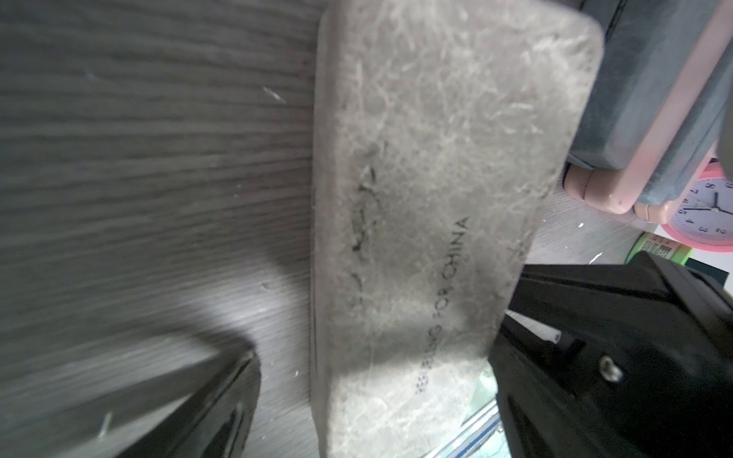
| sensor-to-spot at (574, 216) distance (centimetres) | 21.8 |
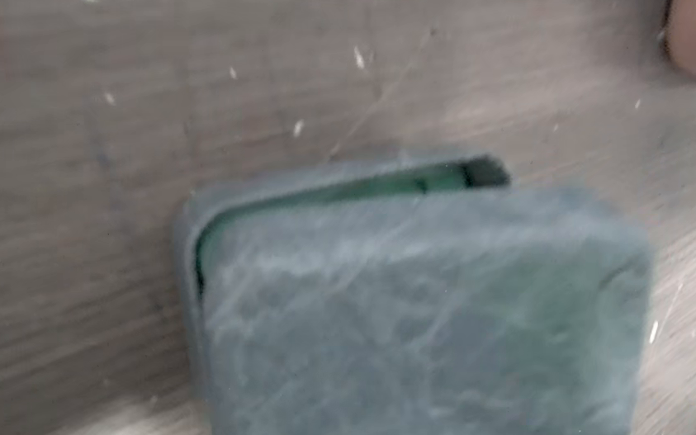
| sensor-to-spot at (87, 279) distance (centimetres) | 9.2 |
